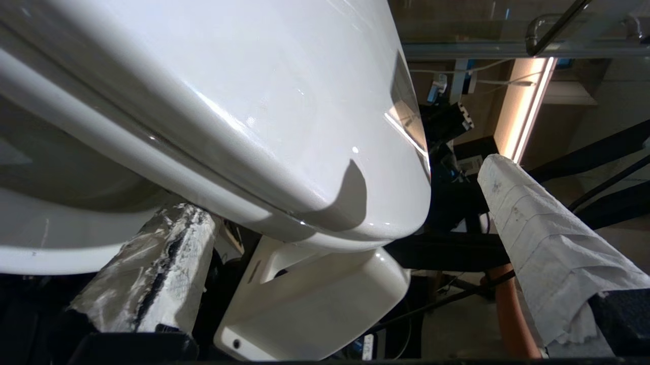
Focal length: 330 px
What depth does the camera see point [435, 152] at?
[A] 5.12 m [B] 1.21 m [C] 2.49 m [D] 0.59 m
D
